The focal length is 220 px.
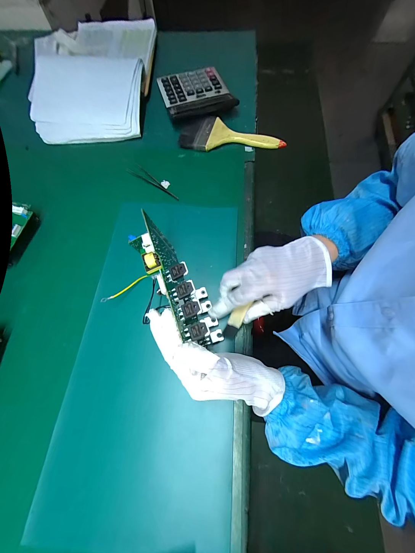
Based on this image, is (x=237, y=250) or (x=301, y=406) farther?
(x=237, y=250)

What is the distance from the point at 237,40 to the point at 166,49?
0.229 metres

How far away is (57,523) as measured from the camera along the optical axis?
25.6 centimetres

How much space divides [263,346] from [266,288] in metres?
0.426

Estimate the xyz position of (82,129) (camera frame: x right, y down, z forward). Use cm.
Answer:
(-26.5, -31.3, 47.4)

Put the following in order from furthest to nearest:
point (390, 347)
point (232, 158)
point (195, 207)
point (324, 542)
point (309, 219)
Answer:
point (324, 542)
point (232, 158)
point (195, 207)
point (309, 219)
point (390, 347)

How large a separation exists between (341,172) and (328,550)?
2.145 meters

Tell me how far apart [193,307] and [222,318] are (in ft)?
0.356

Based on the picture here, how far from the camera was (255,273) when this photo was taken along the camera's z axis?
0.286 m

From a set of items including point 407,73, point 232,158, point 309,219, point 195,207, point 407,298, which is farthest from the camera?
point 407,73

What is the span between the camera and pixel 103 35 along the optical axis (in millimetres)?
600

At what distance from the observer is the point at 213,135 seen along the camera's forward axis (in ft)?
1.501

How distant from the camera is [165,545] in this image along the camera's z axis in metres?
0.243

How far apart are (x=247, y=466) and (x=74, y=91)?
72.3cm

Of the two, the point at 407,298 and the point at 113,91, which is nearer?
the point at 407,298

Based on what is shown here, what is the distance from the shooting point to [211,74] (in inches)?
20.87

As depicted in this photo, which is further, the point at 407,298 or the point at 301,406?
the point at 301,406

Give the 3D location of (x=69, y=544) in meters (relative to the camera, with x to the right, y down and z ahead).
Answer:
(-0.153, 0.299, 0.249)

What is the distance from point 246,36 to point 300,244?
2.275 feet

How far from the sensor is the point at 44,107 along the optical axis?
0.473 meters

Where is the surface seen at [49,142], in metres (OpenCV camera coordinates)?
(-0.345, -0.293, 0.486)

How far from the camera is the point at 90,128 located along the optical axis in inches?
18.53

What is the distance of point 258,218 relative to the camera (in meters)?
1.307
